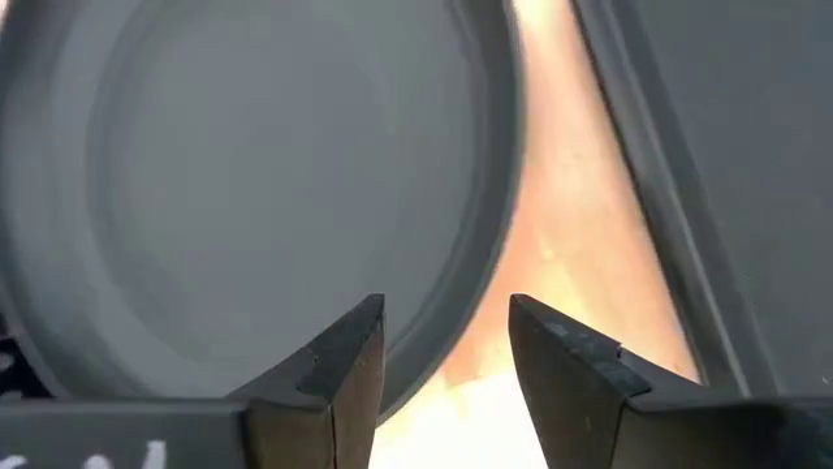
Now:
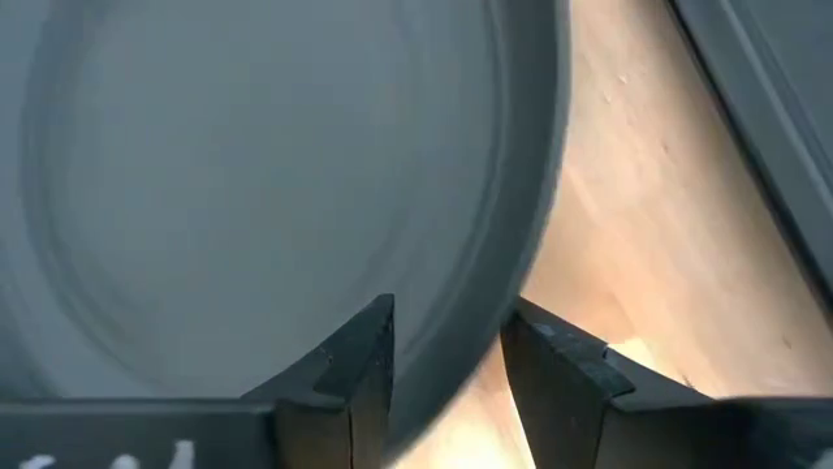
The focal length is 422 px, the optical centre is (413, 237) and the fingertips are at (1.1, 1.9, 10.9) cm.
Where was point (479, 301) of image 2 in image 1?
[452, 308]
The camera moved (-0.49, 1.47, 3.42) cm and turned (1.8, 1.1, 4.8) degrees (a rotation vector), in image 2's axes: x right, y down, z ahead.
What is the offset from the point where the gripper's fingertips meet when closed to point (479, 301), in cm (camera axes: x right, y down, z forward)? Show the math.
Match in image 1: (452, 308)
Lens distortion: small
With the camera's turn undone = (452, 308) rotated by (-1.8, -1.1, -4.8) degrees = (450, 318)
Shift in x = 450 − 479 = -29 px
Pixels from centre = 450 − 413 = 37 px
Depth = (focal length × move right − pixels from centre × move ahead) ÷ shift = (422 × (-0.49) − 37 × 3.42) ÷ (-29) = (-206.78 − 126.54) ÷ (-29) = -333.32 ÷ (-29) = 11.5 cm
Right of the camera = (x − centre x) × depth ÷ focal length = (479 − 413) × 11.5 ÷ 422 = 1.8 cm
Down from the camera = (y − centre y) × depth ÷ focal length = (301 − 237) × 11.5 ÷ 422 = 1.7 cm
Offset = (right, down, depth) − fingertips = (1.8, 1.7, 11.5) − (1.1, 1.9, 10.9) = (0.7, -0.2, 0.6) cm
Between the fingers? maybe
